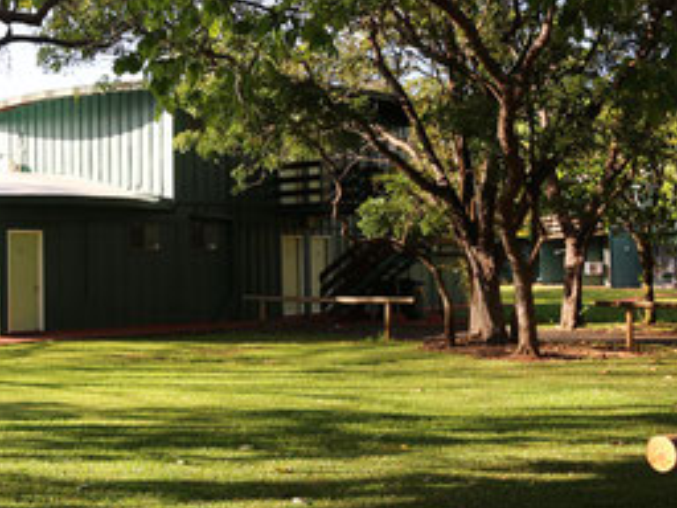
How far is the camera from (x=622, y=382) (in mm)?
14359

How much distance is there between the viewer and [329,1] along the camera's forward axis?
7714 mm

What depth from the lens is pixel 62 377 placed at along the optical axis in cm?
1468

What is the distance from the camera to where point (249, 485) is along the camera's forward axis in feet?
24.4

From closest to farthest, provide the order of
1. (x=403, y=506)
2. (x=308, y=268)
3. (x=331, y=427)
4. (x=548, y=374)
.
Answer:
(x=403, y=506)
(x=331, y=427)
(x=548, y=374)
(x=308, y=268)

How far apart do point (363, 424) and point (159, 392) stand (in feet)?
11.3

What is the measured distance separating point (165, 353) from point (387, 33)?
7.03m

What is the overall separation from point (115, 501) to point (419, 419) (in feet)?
15.5

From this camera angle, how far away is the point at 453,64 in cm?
1607

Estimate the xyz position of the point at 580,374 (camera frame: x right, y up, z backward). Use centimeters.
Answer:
(337, -170, -1533)

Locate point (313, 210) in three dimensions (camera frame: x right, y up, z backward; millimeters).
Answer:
(-704, 1163, -27386)

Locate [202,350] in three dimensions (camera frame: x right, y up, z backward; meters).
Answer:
(-2.60, -1.84, -19.38)

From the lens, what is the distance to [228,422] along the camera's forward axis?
34.6ft

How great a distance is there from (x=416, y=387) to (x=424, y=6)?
19.2ft

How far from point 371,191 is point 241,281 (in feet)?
13.6

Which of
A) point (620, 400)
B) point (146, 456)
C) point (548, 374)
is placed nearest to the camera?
point (146, 456)

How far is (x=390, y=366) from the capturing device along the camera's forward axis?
16746 millimetres

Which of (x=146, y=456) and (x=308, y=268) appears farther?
(x=308, y=268)

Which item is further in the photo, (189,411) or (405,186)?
(405,186)

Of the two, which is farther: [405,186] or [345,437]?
[405,186]

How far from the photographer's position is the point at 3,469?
25.4 ft

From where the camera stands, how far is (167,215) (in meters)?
25.1

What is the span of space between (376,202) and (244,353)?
14.9 ft
